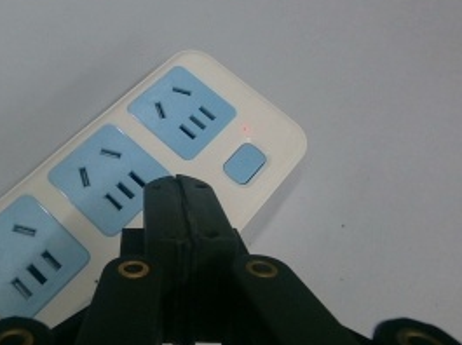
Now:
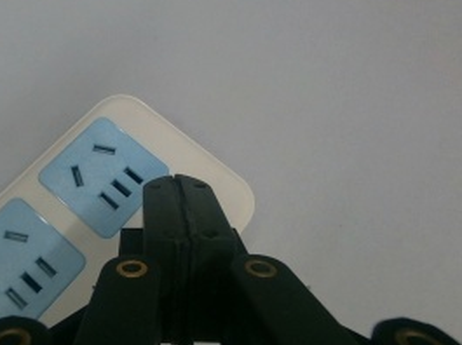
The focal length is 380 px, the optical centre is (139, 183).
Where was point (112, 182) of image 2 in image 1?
[190, 116]
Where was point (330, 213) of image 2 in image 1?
[359, 167]
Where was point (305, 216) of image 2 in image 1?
[339, 169]
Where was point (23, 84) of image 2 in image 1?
[94, 45]
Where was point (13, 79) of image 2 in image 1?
[85, 40]
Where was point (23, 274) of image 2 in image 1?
[119, 183]
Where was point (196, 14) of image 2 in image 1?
out of view
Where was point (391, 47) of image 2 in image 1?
[408, 38]
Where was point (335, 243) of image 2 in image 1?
[364, 191]
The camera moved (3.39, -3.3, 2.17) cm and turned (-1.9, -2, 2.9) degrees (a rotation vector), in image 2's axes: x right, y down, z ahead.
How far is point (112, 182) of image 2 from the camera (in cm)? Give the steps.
Match in image 1: (190, 116)
Lens distortion: small
Without the rotation = (190, 116) rotated by (1.9, 2, -2.9) degrees = (200, 100)
Shift in x = 200 - 112 = 88 px
Pixels from centre = 200 - 139 = 61 px
Depth = (focal length * move right - pixels from centre * move ahead) / shift = (380 * 3.39 - 61 * 2.17) / 88 = (1288.2 - 132.37) / 88 = 1155.83 / 88 = 13.1 cm
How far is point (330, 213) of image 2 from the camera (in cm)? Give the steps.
Match in image 1: (359, 167)
Lens distortion: small
Without the rotation = (359, 167) rotated by (1.9, 2, -2.9) degrees = (376, 142)
Shift in y = 142 - 213 = -71 px
Pixels from centre = 142 - 183 = -41 px
Depth = (focal length * move down - pixels from centre * move ahead) / shift = (380 * (-3.3) - (-41) * 2.17) / (-71) = (-1254 - (-88.97)) / (-71) = -1165.03 / (-71) = 16.4 cm
